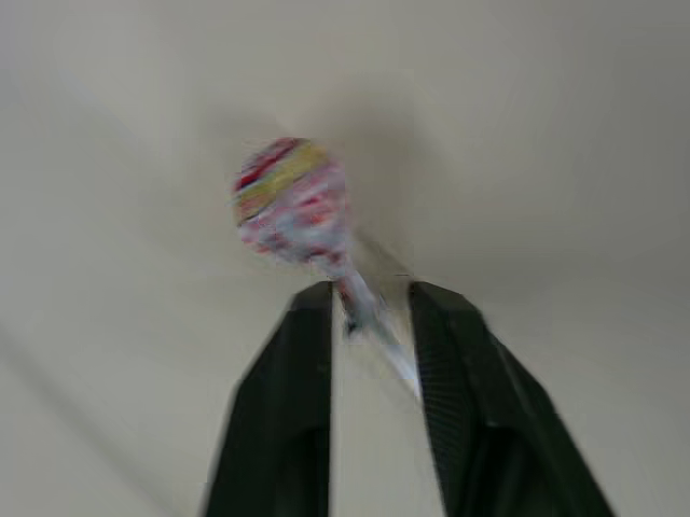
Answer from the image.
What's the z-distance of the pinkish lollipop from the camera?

8.9 cm.

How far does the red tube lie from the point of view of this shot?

I can't see the red tube here.

